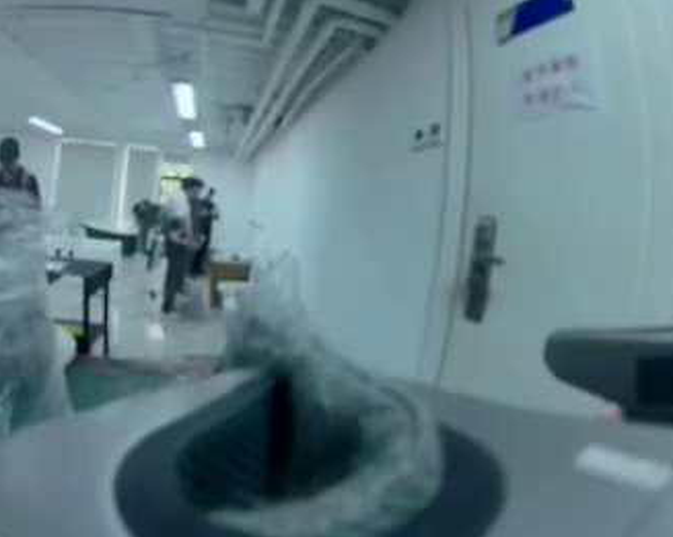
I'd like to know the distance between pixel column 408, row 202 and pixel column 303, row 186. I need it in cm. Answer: 176.0 cm
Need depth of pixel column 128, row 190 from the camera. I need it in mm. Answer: 4161 mm
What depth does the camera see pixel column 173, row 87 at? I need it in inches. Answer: 92.4 in
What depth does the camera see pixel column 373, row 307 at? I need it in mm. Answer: 1625 mm
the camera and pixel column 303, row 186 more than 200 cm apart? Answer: yes
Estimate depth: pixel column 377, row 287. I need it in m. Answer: 1.592 m
